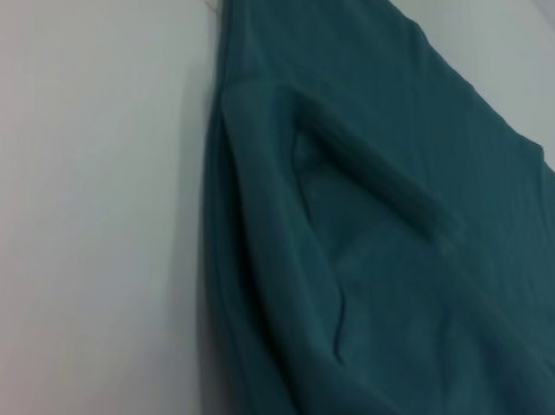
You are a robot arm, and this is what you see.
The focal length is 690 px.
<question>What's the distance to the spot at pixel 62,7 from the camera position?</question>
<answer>Somewhere near 24.3 cm.</answer>
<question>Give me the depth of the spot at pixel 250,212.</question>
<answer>26.7 cm.</answer>
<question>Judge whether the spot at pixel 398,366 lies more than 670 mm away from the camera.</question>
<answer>no</answer>
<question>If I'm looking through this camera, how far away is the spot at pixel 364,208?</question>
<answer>Around 34.2 cm.</answer>
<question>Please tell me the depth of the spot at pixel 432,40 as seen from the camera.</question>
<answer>About 54.9 cm.</answer>
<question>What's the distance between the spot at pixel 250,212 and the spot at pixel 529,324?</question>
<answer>approx 25.3 cm</answer>
